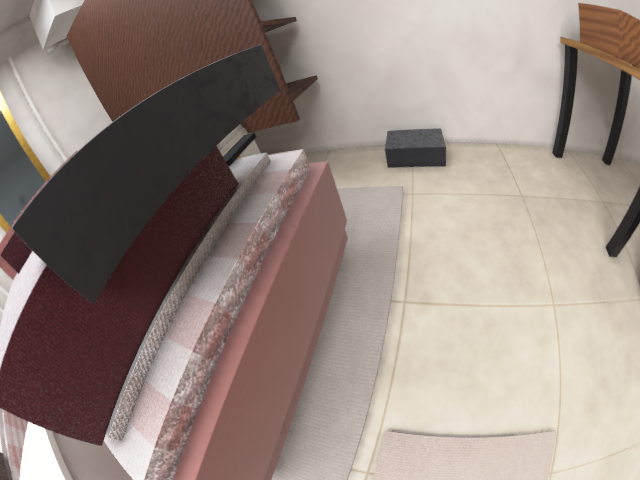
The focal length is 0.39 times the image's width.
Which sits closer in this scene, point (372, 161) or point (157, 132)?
point (157, 132)

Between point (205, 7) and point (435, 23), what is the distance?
3.778 feet

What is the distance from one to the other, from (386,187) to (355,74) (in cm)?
73.3

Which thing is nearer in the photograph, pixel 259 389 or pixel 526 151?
pixel 259 389

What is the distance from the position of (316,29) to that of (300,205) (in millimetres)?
1214

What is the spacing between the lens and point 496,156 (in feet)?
3.912

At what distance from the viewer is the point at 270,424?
467 millimetres

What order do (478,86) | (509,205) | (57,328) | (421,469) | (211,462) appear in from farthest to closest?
1. (478,86)
2. (509,205)
3. (421,469)
4. (211,462)
5. (57,328)

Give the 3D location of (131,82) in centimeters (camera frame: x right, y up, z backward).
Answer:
(-122.3, 102.2, -105.1)

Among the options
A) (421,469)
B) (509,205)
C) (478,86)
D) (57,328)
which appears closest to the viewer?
(57,328)

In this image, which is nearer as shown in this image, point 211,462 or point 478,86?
point 211,462

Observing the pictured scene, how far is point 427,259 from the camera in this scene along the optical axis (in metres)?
0.925

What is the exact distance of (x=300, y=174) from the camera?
2.282ft

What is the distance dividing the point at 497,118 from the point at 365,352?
153.4 cm

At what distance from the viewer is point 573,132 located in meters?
0.921

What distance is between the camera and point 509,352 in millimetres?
583

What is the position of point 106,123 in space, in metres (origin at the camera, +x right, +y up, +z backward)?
(-2.407, 1.313, -1.847)

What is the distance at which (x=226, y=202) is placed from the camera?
1.845 ft

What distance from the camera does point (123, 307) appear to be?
0.322 meters

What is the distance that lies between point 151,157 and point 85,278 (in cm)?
17.1

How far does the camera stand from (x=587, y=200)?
0.766 meters

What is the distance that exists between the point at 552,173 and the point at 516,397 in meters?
1.251

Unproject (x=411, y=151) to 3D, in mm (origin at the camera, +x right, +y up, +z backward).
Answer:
(510, 493, -1263)
